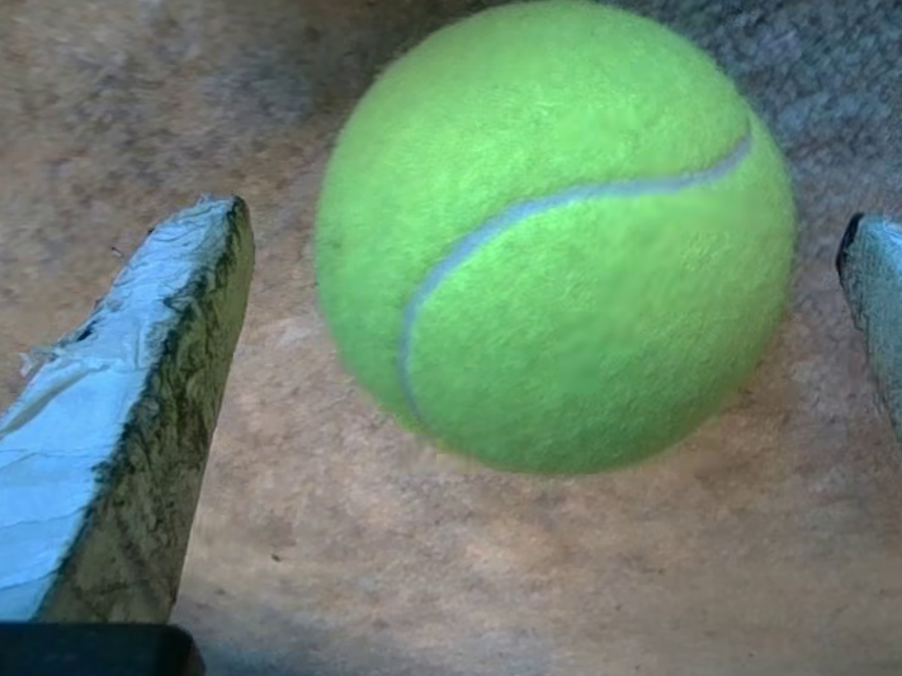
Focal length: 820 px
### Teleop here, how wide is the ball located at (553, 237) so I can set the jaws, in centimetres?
6.2 centimetres or so.

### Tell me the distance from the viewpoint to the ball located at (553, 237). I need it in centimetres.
Maybe 9.1 centimetres.

